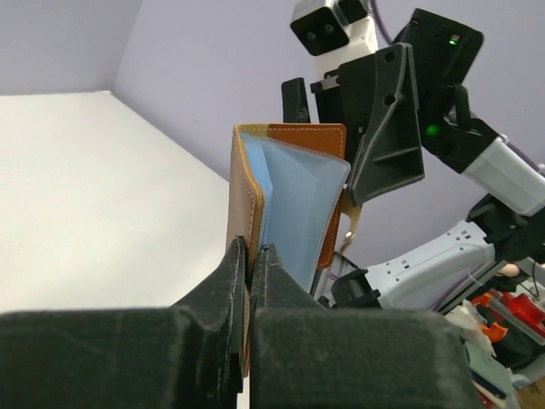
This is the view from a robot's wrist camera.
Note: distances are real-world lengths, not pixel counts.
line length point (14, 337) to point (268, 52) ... 0.823 m.
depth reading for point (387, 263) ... 0.560 m.
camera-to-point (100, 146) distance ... 0.689 m.
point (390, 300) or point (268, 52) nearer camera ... Point (390, 300).
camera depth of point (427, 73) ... 0.311 m.
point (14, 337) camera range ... 0.031 m.
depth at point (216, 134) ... 0.873 m.
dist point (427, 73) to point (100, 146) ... 0.631 m.
